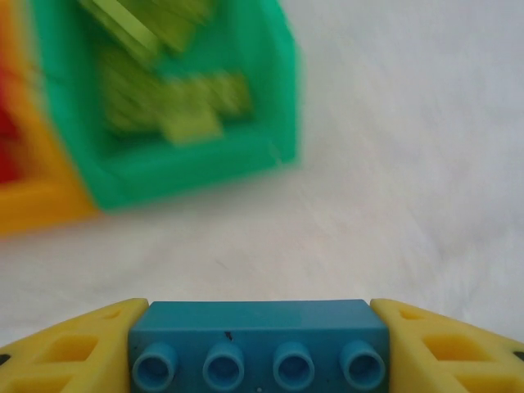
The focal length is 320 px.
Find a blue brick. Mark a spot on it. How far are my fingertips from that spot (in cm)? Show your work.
Where the fingertips would meet: pixel (260, 319), depth ≈ 9.3 cm
Blue brick: pixel (259, 347), depth ≈ 7.0 cm
Forward = object depth - fingertip depth = 7.0 - 9.3 = -2.3 cm
Right of the fingertips ≈ 0.0 cm
Down from the fingertips ≈ -0.2 cm
Straight-line distance = √(forward² + right² + down²) = √((-2.3)² + 0.0² + (-0.2)²) = 2.3 cm
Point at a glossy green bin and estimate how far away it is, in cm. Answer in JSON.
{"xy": [248, 38], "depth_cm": 19.8}
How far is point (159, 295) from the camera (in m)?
0.204
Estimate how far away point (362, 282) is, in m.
0.214
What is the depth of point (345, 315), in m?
0.078
